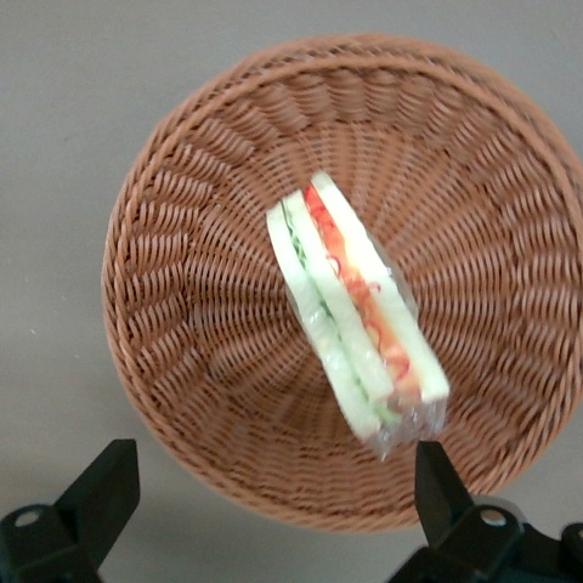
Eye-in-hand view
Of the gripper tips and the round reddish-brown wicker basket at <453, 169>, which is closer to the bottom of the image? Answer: the gripper tips
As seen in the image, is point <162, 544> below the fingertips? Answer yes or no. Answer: yes
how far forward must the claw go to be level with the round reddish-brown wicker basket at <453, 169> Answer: 14.7 centimeters
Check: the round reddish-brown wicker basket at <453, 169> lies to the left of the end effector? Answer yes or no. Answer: no
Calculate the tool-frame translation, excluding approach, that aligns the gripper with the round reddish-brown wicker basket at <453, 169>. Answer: right by 9.9 centimeters, up by 10.9 centimeters
